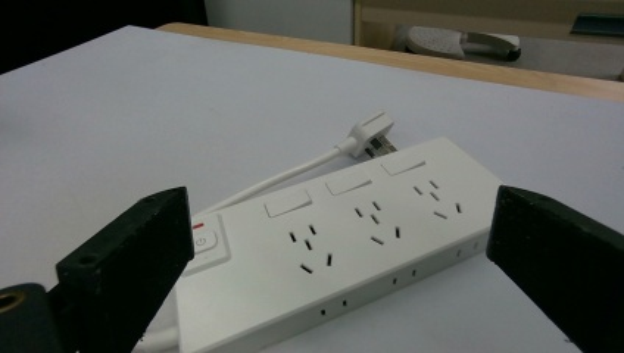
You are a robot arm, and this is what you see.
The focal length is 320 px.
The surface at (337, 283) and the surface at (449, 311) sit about 65 mm from each other.
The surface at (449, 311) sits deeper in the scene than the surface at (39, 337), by 127 mm.
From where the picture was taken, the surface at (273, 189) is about 253 mm away.
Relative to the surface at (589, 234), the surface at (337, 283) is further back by 101 mm.
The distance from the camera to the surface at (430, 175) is 217 mm.
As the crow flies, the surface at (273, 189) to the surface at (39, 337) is 208 mm.
